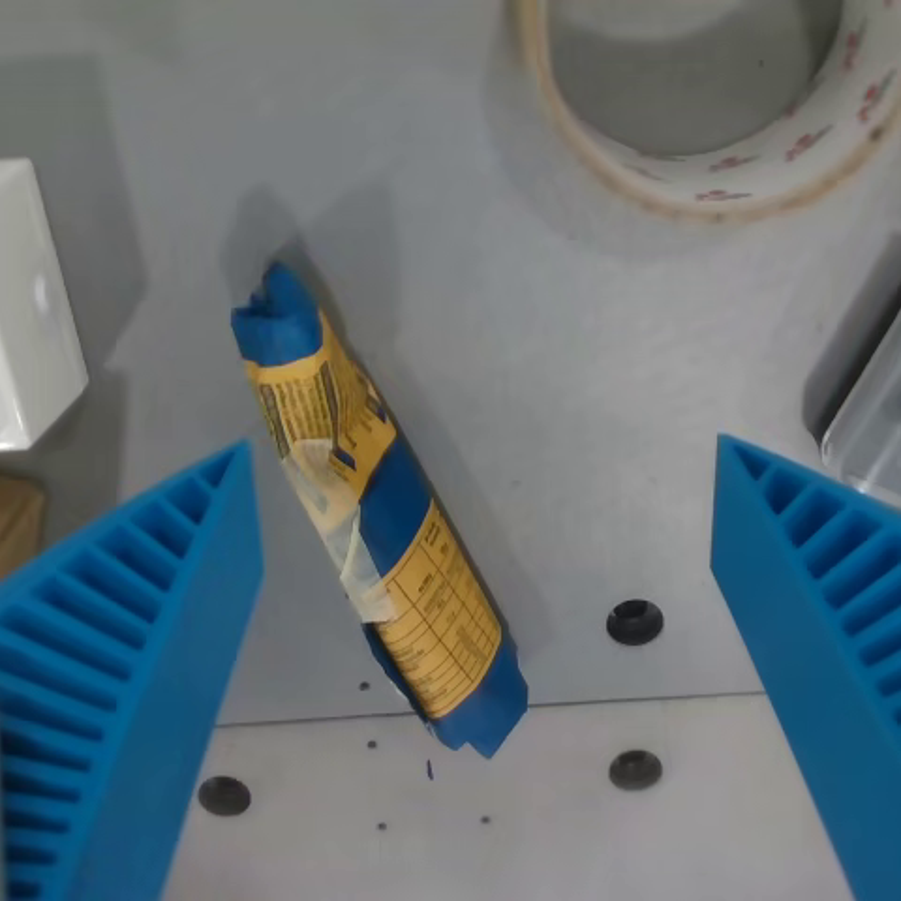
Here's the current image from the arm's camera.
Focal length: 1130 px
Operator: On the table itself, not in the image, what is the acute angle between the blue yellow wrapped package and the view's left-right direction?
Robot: 65°
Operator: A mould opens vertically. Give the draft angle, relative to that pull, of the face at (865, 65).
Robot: 1°
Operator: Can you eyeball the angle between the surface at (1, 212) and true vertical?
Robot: 2°
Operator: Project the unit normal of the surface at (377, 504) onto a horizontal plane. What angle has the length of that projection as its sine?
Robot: 60°
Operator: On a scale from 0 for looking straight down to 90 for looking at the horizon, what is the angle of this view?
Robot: 26°
